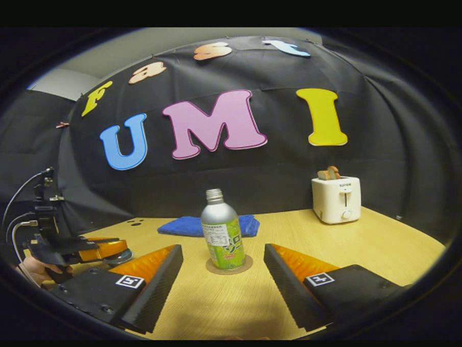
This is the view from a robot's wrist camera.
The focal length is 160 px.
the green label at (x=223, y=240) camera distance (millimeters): 259
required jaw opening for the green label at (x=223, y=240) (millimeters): 60
